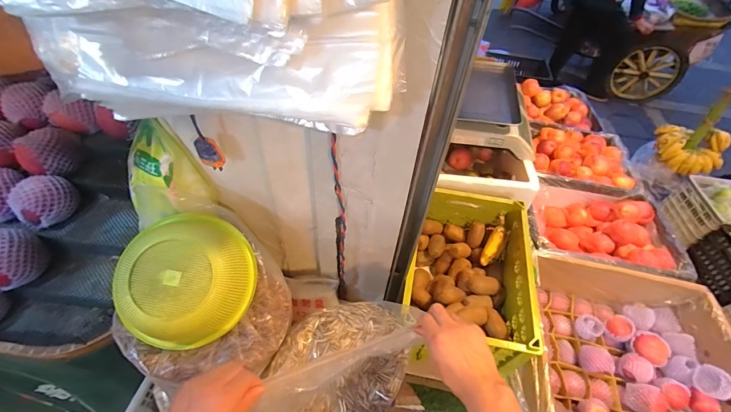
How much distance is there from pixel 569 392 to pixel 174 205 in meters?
1.10

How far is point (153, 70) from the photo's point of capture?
0.32 m

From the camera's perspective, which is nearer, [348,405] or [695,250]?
[348,405]

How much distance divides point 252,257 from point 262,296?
8.3 cm

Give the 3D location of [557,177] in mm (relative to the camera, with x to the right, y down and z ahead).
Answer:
(743, -111, 1290)

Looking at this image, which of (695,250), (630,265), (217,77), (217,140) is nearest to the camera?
(217,77)

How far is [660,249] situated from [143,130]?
1563 mm

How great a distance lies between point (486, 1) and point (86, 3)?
34.1cm

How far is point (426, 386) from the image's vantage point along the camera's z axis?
3.301 feet

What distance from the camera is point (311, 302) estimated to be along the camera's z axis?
0.80 metres

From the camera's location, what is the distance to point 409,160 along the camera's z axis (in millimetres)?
490

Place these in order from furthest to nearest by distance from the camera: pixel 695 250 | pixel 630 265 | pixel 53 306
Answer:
pixel 695 250, pixel 630 265, pixel 53 306

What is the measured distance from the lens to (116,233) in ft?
2.23

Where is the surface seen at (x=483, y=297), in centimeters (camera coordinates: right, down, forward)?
(30.0, 23.2, 84.4)

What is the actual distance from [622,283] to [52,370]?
1524 millimetres

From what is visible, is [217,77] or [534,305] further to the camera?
[534,305]

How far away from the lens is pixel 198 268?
1.626 feet

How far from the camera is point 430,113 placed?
1.421 feet

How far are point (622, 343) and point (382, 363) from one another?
85.3 cm

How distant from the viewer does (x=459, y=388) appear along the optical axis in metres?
0.43

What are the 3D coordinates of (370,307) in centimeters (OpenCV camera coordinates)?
(1.0, 20.6, 67.5)

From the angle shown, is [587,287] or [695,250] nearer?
[587,287]

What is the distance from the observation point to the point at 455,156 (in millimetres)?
1176
